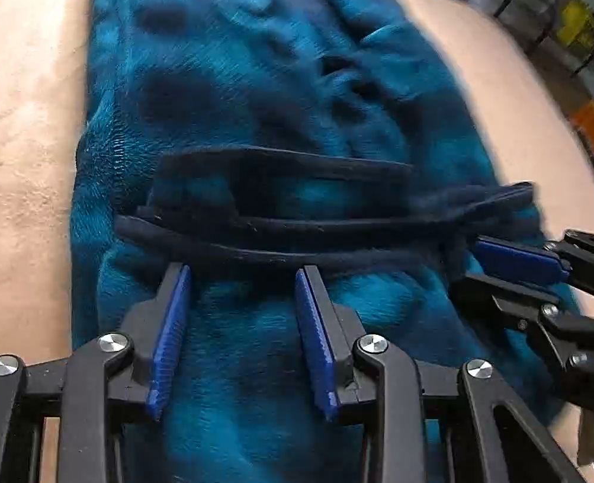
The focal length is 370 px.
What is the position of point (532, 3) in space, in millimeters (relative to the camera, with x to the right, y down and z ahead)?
(1591, -1382, 1615)

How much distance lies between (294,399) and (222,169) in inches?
3.27

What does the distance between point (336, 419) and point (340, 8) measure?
288mm

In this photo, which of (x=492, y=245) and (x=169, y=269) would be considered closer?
(x=169, y=269)

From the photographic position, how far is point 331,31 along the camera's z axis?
24.9 cm

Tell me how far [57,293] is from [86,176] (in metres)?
0.053

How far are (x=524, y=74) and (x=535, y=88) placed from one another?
0.101 ft

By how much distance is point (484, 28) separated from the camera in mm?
505

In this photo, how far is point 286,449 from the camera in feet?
0.353

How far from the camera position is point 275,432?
4.31 inches

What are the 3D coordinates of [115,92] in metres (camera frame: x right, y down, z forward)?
(-0.079, -0.064, 0.137)

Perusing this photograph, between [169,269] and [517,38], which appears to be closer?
[169,269]

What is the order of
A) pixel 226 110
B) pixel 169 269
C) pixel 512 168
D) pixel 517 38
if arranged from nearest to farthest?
pixel 169 269, pixel 226 110, pixel 512 168, pixel 517 38

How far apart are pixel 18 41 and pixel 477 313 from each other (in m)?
0.326

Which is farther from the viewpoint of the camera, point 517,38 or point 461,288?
point 517,38

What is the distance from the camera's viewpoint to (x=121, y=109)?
13.5 centimetres

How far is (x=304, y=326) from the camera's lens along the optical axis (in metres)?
0.108

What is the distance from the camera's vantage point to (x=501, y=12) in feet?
5.679

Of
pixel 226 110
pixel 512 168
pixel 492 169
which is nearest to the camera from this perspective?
pixel 226 110

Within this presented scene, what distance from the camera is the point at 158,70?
14.3 centimetres

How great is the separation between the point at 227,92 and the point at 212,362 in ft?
0.373

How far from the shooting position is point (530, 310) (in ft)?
0.507

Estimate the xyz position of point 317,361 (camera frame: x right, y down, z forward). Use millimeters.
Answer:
(6, 30, 87)
